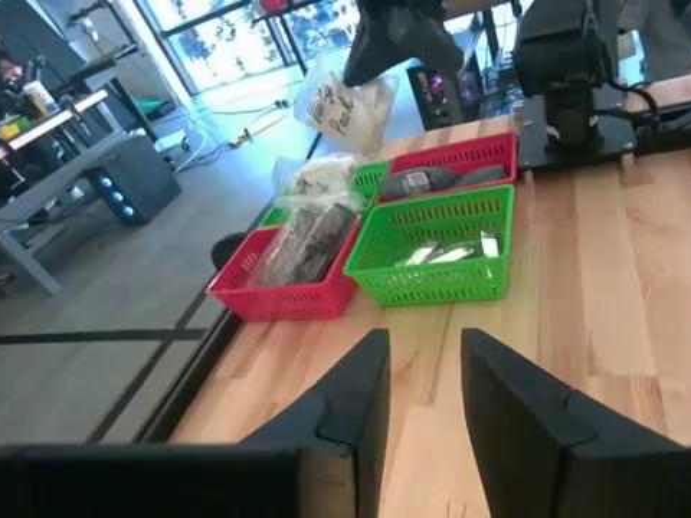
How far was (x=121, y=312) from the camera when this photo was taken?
2593 mm

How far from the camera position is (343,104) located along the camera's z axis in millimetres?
431

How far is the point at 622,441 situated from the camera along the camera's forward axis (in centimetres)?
5.5

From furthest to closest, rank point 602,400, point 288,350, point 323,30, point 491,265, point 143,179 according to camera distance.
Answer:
point 323,30 → point 143,179 → point 288,350 → point 491,265 → point 602,400

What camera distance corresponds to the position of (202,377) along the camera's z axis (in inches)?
19.11

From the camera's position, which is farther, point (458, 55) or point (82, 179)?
point (82, 179)

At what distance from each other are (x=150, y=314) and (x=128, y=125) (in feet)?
7.55

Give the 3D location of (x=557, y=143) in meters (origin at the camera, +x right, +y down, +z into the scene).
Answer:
(0.244, -0.134, 0.515)

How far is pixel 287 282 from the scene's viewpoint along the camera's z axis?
50.7cm

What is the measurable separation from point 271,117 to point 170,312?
2517mm

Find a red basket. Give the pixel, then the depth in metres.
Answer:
[458,163], 0.556 metres

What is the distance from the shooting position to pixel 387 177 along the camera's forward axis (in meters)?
0.53

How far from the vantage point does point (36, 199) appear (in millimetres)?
3280

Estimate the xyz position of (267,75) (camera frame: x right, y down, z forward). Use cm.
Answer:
(-79.2, -188.3, 488.0)

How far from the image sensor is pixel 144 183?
140.49 inches

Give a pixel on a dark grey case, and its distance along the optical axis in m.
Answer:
(428, 179), 0.518 m

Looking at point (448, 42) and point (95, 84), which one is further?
point (95, 84)

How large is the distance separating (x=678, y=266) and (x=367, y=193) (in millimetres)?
364

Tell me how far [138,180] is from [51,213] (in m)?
0.83
